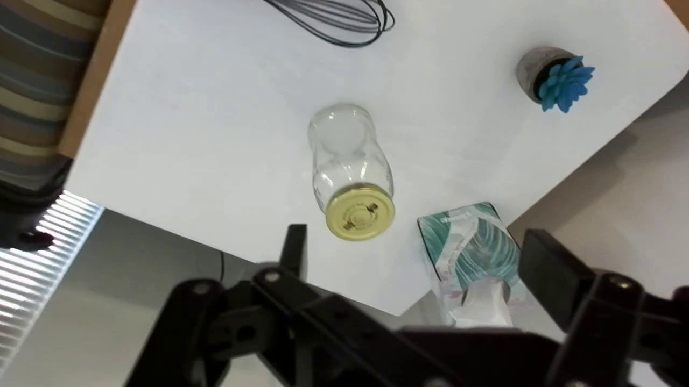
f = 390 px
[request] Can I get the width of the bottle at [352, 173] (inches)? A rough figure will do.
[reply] approx. 3in
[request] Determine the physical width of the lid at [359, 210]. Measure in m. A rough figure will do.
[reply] approx. 0.06m
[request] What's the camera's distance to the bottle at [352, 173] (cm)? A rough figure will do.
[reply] approx. 38cm
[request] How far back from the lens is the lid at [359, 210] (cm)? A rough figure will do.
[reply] approx. 37cm
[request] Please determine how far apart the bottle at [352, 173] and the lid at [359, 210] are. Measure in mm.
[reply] approx. 37mm
